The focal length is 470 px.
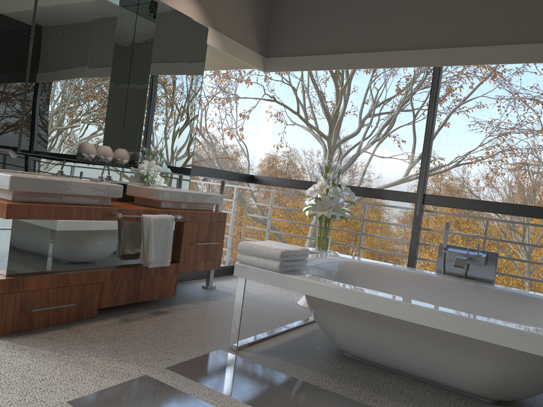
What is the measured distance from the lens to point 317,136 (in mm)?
18196

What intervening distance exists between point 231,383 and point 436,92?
3010 mm

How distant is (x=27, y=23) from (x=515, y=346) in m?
3.16

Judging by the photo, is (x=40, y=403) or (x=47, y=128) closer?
(x=40, y=403)

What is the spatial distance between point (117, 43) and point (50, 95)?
88 centimetres

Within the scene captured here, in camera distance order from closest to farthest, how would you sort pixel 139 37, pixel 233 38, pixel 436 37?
pixel 139 37
pixel 436 37
pixel 233 38

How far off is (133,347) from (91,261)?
2.29 ft

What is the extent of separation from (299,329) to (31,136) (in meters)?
2.18

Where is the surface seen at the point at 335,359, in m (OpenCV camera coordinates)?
(0.38, 0.95, 2.80)

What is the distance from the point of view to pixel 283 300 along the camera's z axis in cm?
413

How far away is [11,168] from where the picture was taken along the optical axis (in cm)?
290

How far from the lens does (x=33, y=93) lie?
2937 millimetres

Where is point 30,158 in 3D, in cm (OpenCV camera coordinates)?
(-153, -26, 299)

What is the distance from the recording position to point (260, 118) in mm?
7825

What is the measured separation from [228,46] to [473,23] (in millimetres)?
2163

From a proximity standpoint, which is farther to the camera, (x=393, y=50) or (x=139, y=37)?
(x=393, y=50)

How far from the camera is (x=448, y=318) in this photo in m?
2.10

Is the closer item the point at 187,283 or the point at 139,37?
the point at 139,37

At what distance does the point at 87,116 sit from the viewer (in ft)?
11.6

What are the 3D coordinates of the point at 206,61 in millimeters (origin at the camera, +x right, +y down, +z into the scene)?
(-1373, -2887, 9862)

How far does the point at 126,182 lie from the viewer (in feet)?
12.0

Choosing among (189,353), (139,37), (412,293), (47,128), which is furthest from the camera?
(139,37)

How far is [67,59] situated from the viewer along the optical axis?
10.2ft
